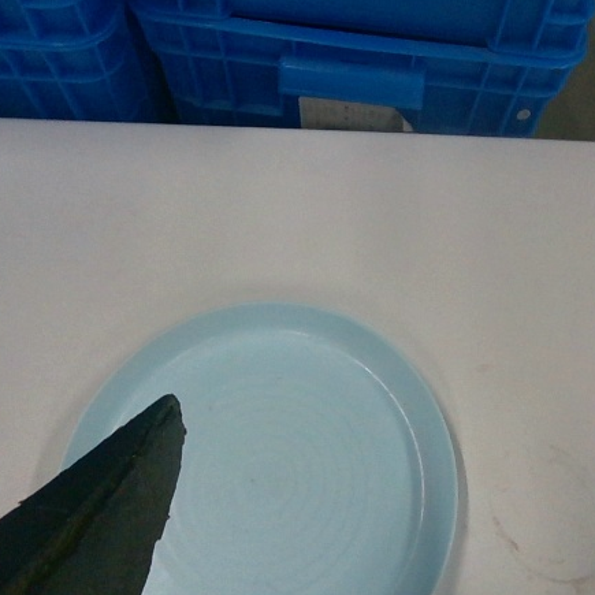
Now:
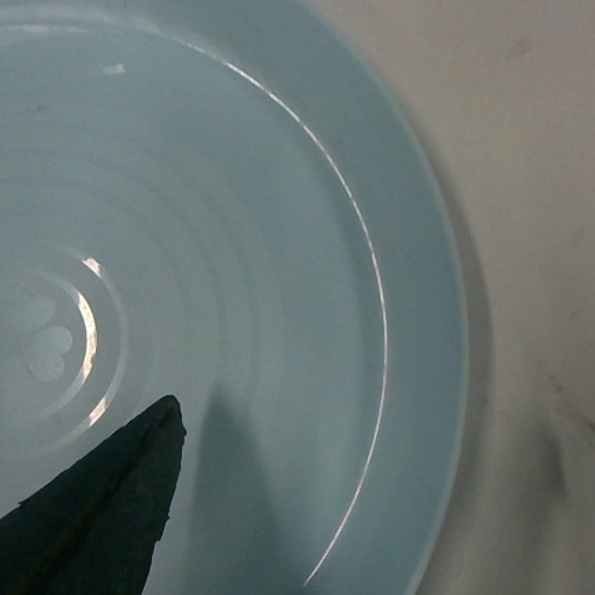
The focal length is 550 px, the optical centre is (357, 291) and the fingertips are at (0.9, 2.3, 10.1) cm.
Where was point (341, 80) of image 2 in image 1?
[406, 381]
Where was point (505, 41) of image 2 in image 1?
[476, 364]
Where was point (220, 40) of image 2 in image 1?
[355, 354]
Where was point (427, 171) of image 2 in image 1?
[441, 420]
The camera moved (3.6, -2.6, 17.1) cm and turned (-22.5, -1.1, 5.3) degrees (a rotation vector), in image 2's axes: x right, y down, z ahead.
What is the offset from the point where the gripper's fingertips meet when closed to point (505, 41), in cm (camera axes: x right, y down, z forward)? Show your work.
Same point in image 1: (476, 364)
Lens distortion: small
Without the rotation = (476, 364) rotated by (22.5, 1.1, -5.3) degrees = (487, 132)
Disparity in y = 132 - 41 = 91 px
Pixels from centre = 132 - 291 = -159 px
Depth = (focal length × move down - pixels from centre × move ahead) / disparity = (550 × (-2.6) - (-159) × 17.1) / 91 = (-1430 - (-2718.9)) / 91 = 1288.9 / 91 = 14.2 cm
Right of the camera = (x - centre x) × depth / focal length = (505 - 357) × 14.2 / 550 = 3.8 cm
Down from the camera = (y - centre y) × depth / focal length = (41 - 291) × 14.2 / 550 = -6.5 cm
From the fingertips = (right, down, depth) - fingertips = (3.8, -6.5, 14.2) - (0.9, 2.3, 10.1) = (2.9, -8.8, 4.1) cm
Is that point where the fingertips would close? no
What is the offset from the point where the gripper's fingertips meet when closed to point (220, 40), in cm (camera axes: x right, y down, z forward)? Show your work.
Same point in image 1: (355, 354)
Lens distortion: small
Without the rotation = (355, 354) rotated by (22.5, 1.1, -5.3) degrees = (361, 133)
Disparity in x = 361 - 220 = 141 px
Pixels from centre = 361 - 357 = 4 px
Depth = (focal length × move right - pixels from centre × move ahead) / disparity = (550 × 3.6 - 4 × 17.1) / 141 = (1980 - 68.4) / 141 = 1911.6 / 141 = 13.6 cm
Right of the camera = (x - centre x) × depth / focal length = (220 - 357) × 13.6 / 550 = -3.4 cm
Down from the camera = (y - centre y) × depth / focal length = (40 - 291) × 13.6 / 550 = -6.2 cm
From the fingertips = (right, down, depth) - fingertips = (-3.4, -6.2, 13.6) - (0.9, 2.3, 10.1) = (-4.3, -8.5, 3.5) cm
Is that point where the fingertips would close? no
